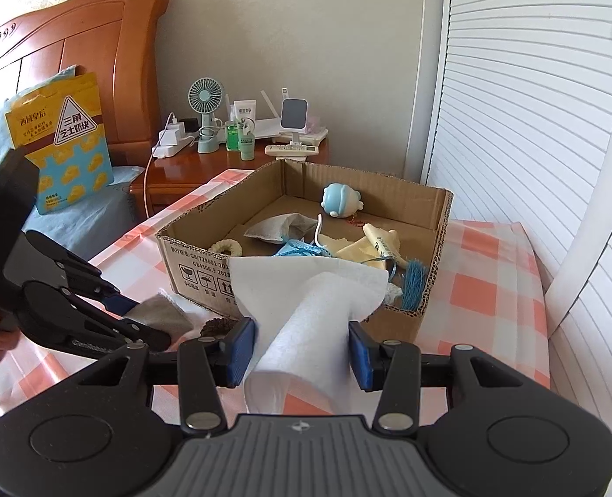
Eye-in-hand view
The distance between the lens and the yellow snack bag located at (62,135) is 0.58 meters.
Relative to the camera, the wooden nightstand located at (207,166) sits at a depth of 0.77 meters.
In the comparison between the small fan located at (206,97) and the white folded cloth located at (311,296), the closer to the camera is the white folded cloth.
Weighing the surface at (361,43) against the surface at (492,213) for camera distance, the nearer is the surface at (492,213).
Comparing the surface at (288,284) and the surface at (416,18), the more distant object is the surface at (416,18).
